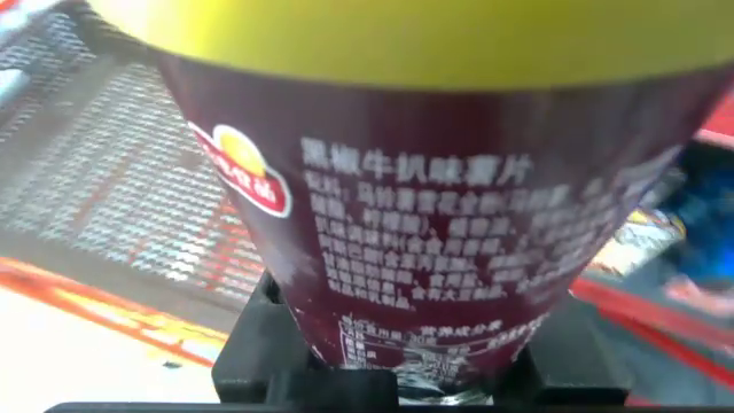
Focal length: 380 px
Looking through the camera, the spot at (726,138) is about 36.1 cm away.
